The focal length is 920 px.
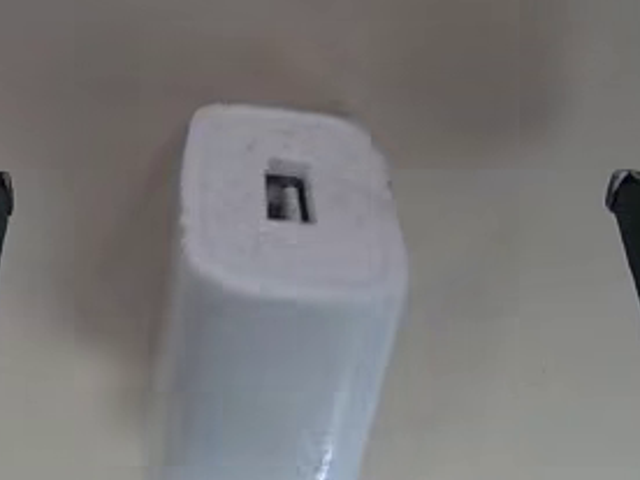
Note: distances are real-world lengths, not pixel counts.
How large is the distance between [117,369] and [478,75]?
0.201ft

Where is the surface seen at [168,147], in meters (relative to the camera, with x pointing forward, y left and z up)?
(0.109, 0.018, 0.011)

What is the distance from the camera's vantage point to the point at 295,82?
0.348ft

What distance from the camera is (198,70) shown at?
0.10 m

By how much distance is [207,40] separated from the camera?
10.2cm

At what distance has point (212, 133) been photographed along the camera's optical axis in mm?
99

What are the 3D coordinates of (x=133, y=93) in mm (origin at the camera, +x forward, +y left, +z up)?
(104, 22, 17)

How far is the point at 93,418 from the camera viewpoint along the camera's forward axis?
4.99 inches

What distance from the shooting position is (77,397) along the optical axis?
12.5 cm

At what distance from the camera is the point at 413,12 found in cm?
10.2

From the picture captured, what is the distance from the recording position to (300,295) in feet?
0.28

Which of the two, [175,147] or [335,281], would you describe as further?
[175,147]

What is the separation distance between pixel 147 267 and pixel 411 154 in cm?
3.6

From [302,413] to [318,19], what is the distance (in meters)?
0.04

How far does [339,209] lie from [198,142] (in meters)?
0.02

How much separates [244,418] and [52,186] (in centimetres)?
3.9

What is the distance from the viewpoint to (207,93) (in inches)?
4.15

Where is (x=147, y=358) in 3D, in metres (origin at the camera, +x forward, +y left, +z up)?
(0.124, 0.023, -0.016)

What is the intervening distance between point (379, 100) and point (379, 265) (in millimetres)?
27
